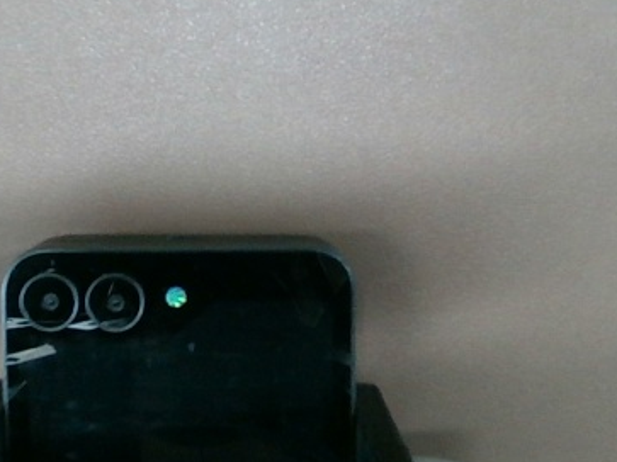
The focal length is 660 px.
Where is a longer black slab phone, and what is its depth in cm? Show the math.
Position in the image: (181, 364)
Opposite edges: (7, 397), (352, 397)
Apparent size = 352 - 7 = 345 px
Real size ~ 6.8 cm
Distance from the camera = focal length * real size / apparent size = 660 * 6.8 / 345 = 13.0 cm
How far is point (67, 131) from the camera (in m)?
0.144
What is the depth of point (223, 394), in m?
0.130
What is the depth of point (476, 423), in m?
0.148
